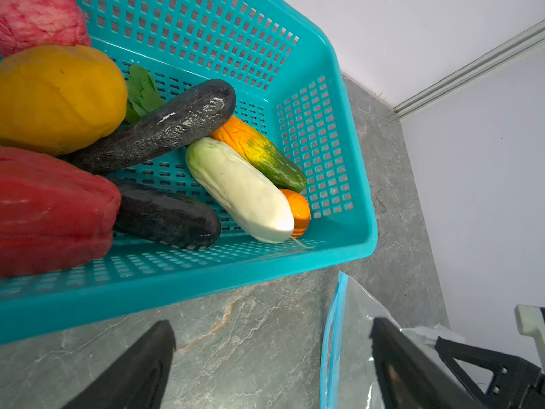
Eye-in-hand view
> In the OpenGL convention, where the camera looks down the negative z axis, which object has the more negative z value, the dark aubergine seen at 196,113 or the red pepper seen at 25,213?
the dark aubergine
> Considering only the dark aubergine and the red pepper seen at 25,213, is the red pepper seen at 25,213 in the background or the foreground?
the foreground
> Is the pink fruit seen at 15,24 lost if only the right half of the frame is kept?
yes
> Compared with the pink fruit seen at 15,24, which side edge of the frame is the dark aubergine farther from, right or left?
left
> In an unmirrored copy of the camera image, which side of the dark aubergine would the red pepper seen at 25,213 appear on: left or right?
left
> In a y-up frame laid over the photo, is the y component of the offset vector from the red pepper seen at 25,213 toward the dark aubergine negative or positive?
positive
